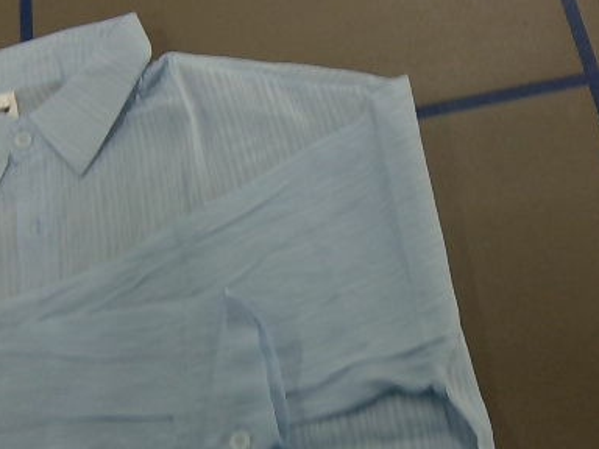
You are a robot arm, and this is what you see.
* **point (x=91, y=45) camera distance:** 0.548 m
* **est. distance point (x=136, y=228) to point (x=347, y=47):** 0.195 m
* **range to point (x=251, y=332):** 0.450 m
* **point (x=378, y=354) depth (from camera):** 0.433 m
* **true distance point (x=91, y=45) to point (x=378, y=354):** 0.315 m
